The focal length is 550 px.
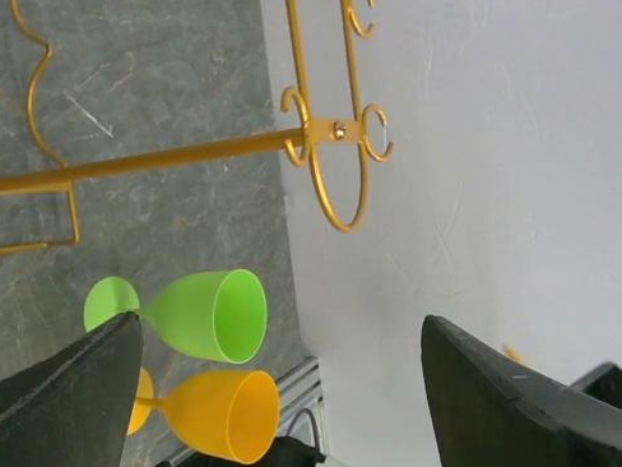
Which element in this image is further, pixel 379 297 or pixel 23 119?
pixel 379 297

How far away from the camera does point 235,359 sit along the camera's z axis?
483 mm

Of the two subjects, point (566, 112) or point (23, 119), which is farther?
point (566, 112)

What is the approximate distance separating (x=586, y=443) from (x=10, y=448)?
0.076m

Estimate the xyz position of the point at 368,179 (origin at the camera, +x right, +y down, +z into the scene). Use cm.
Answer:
(8.9, -8.4, 87.3)

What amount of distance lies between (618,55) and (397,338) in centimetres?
49.5

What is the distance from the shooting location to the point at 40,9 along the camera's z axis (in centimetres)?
51.4

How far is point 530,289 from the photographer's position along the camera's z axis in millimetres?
784

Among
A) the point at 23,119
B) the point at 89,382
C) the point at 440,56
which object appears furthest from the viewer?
the point at 440,56

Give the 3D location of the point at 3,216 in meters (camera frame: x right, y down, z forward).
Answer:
(-0.268, -0.015, 0.467)

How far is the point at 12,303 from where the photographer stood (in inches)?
18.41

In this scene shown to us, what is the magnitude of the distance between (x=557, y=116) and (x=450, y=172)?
0.157 meters

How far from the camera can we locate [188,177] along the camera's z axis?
2.259 ft

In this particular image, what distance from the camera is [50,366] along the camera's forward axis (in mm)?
100

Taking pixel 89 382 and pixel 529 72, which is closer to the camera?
pixel 89 382

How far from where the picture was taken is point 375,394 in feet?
3.012

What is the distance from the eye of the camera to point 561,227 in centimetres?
75.7

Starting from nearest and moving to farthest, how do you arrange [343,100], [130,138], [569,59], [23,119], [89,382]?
[89,382] < [23,119] < [130,138] < [569,59] < [343,100]

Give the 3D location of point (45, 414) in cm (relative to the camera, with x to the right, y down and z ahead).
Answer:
(-4.3, 2.9, 8.5)

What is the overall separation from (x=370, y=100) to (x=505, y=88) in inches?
7.71

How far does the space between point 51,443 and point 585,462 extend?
7.9 cm

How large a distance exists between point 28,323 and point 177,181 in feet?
0.838

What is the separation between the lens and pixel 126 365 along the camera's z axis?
13.1cm
